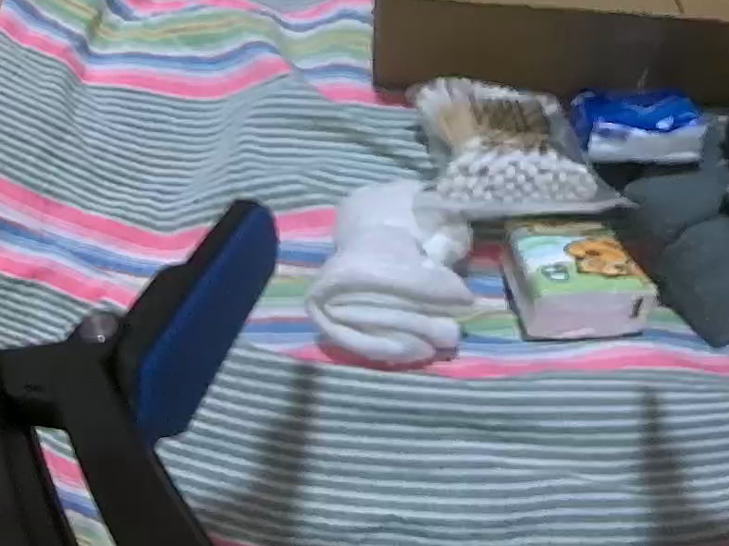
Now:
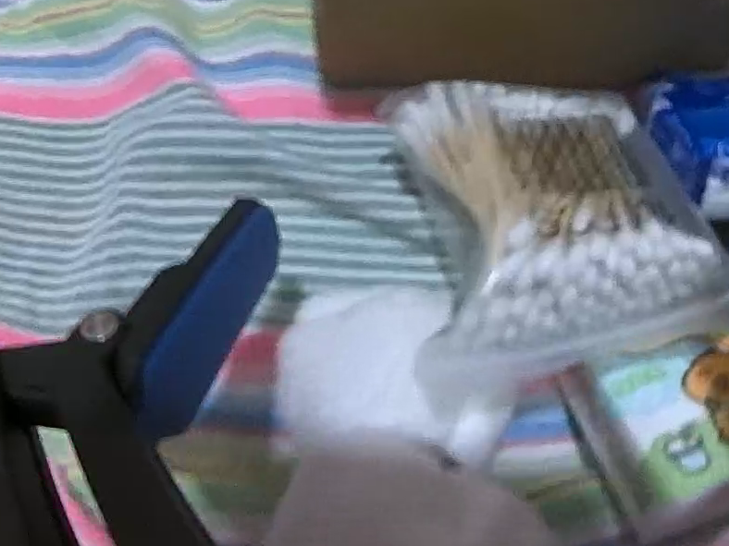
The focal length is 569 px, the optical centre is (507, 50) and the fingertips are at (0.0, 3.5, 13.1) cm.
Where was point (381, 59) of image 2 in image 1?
[412, 69]
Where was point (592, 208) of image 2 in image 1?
[517, 139]
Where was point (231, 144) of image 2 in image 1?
[317, 108]
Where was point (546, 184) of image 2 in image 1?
[494, 127]
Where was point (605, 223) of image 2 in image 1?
[523, 146]
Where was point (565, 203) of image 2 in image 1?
[502, 134]
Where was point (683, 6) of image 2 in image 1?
[597, 41]
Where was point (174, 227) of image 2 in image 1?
[277, 154]
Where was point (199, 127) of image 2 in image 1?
[296, 98]
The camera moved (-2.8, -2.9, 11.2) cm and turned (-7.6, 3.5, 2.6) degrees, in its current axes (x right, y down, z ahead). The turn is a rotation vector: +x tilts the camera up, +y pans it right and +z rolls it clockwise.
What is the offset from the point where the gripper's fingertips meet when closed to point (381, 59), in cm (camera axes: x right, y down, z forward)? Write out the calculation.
In image 1: (412, 69)
Lens distortion: small
With the camera's turn undone = (412, 69) rotated by (7.6, -3.5, -2.6) degrees = (375, -2)
Shift in y = -2 - 59 = -61 px
Pixels from centre = -2 - 50 = -52 px
Depth = (focal length × move down - pixels from centre × move ahead) / shift = (569 × (-2.9) - (-52) × 11.2) / (-61) = (-1650.1 - (-582.4)) / (-61) = -1067.7 / (-61) = 17.5 cm
Right of the camera = (x - centre x) × depth / focal length = (381 - 507) × 17.5 / 569 = -3.9 cm
Down from the camera = (y - centre y) × depth / focal length = (59 - 50) × 17.5 / 569 = 0.3 cm
Offset = (right, down, depth) - fingertips = (-3.9, 0.3, 17.5) - (0.0, 3.5, 13.1) = (-3.9, -3.2, 4.4) cm
Between the fingers? no
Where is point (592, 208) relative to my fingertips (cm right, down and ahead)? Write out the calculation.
In image 1: (517, 139)
Lens distortion: small
With the camera's turn undone = (517, 139) rotated by (7.6, -3.5, -2.6) degrees = (485, 63)
Shift in y = 63 - 208 = -145 px
Pixels from centre = 63 - 50 = 13 px
Depth = (focal length × move down - pixels from centre × move ahead) / shift = (569 × (-2.9) - 13 × 11.2) / (-145) = (-1650.1 - 145.6) / (-145) = -1795.7 / (-145) = 12.4 cm
Right of the camera ≈ 1.9 cm
Down from the camera ≈ 3.6 cm
Offset = (right, down, depth) - fingertips = (1.9, 3.6, 12.4) - (0.0, 3.5, 13.1) = (1.9, 0.1, -0.7) cm
Between the fingers? yes
